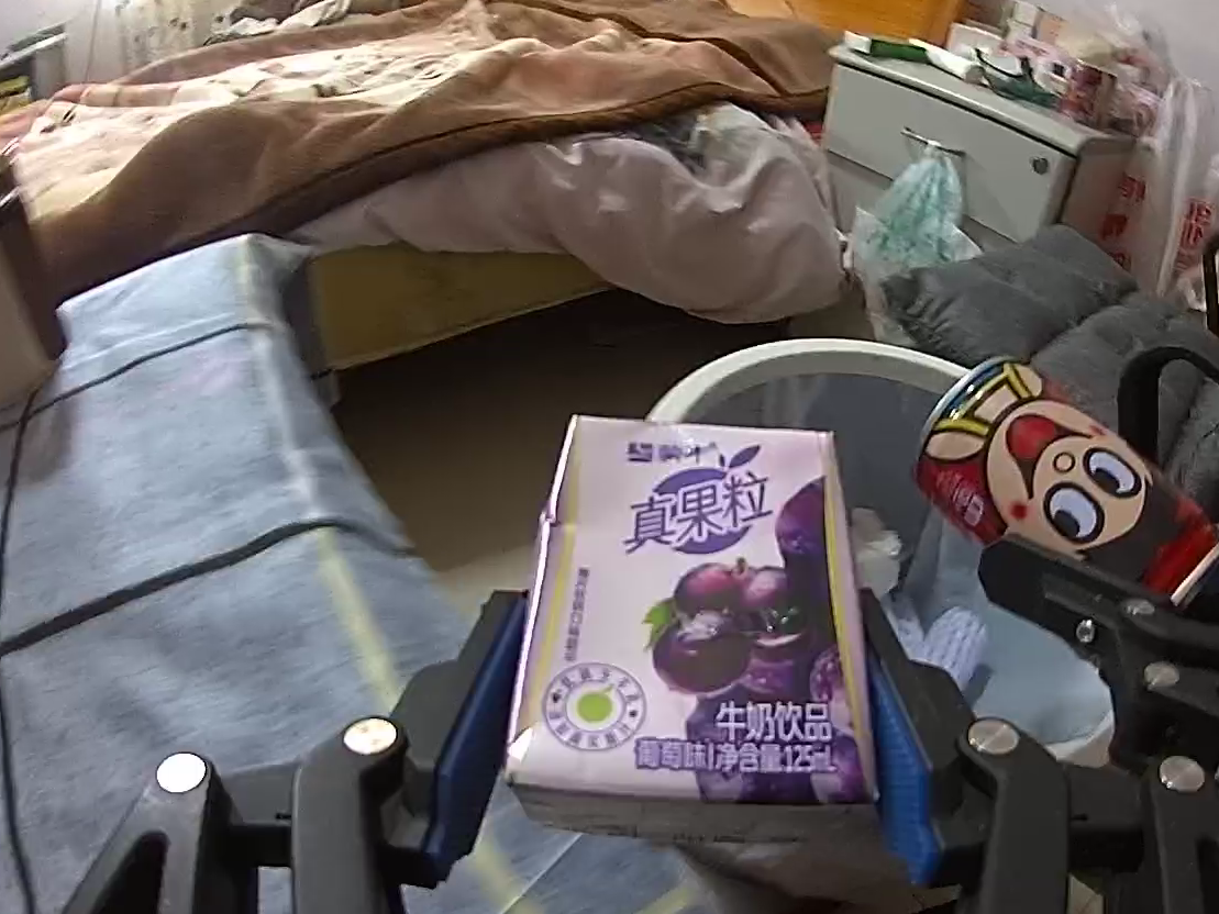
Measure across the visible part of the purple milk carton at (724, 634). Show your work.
Actual size ≈ 5.0 cm
Endpoints: (528, 622), (862, 644)
Apparent size = √((862 − 528)² + (644 − 622)²) = 335 px
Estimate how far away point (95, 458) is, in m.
0.225
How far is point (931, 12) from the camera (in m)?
1.048
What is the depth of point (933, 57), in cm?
81.9
